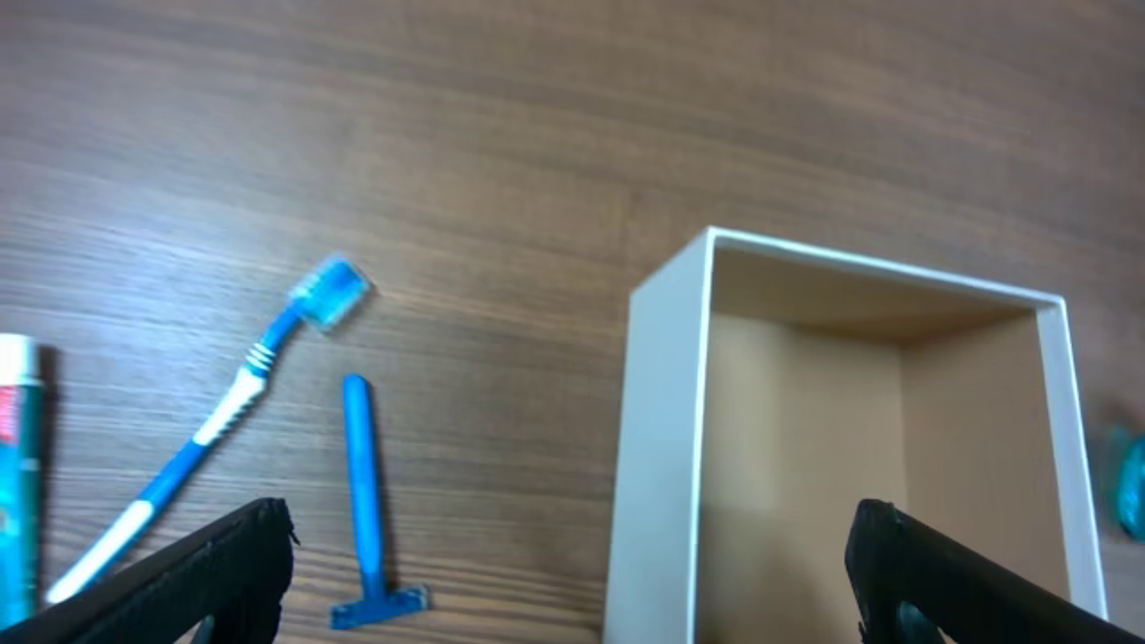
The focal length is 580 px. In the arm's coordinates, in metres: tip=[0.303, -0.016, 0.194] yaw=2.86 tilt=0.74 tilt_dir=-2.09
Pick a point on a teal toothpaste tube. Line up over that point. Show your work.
Teal toothpaste tube: at (25, 372)
Going straight down, the gripper lands at: (481, 494)
Offset right in the picture ≈ -0.198 m
Offset up in the picture ≈ 0.049 m
Picture right, in the arm's axes = (cos(yaw), sin(yaw)) = (cos(2.86), sin(2.86)) = (-0.961, 0.278)
Picture up, in the arm's axes = (-sin(yaw), cos(yaw)) = (-0.278, -0.961)
Move = offset right × picture right + offset up × picture up = -0.198 × (-0.961, 0.278) + 0.049 × (-0.278, -0.961) = (0.177, -0.102) m
Goal = tip + move = (0.303, -0.016) + (0.177, -0.102) = (0.480, -0.118) m
Distance to move = √(0.177² + (-0.102)²) = 0.204 m
Lined up before the move (within 0.02 m)? 0.204 ≥ 0.02, so no
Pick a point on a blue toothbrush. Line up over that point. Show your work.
Blue toothbrush: at (331, 288)
Going straight down, the gripper lands at: (481, 494)
Offset right in the picture ≈ -0.080 m
Offset up in the picture ≈ 0.098 m
Picture right, in the arm's axes = (cos(yaw), sin(yaw)) = (cos(2.86), sin(2.86)) = (-0.961, 0.278)
Picture up, in the arm's axes = (-sin(yaw), cos(yaw)) = (-0.278, -0.961)
Move = offset right × picture right + offset up × picture up = -0.080 × (-0.961, 0.278) + 0.098 × (-0.278, -0.961) = (0.050, -0.116) m
Goal = tip + move = (0.303, -0.016) + (0.050, -0.116) = (0.353, -0.132) m
Distance to move = √(0.050² + (-0.116)²) = 0.126 m
Lined up before the move (within 0.02 m)? 0.126 ≥ 0.02, so no
